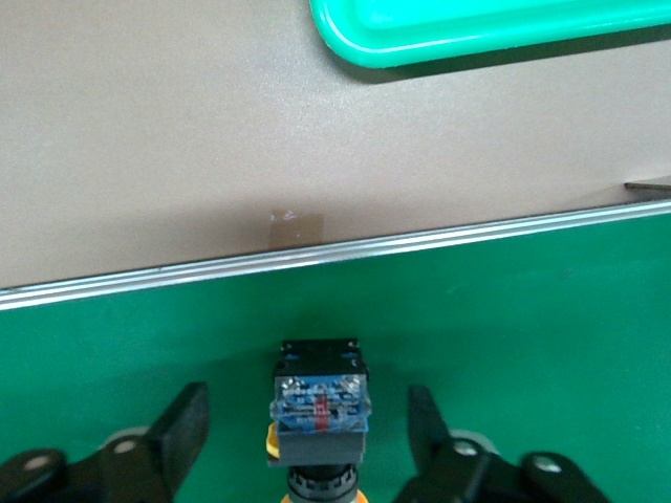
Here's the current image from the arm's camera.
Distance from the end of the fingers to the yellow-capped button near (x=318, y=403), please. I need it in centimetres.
about 2.7 cm

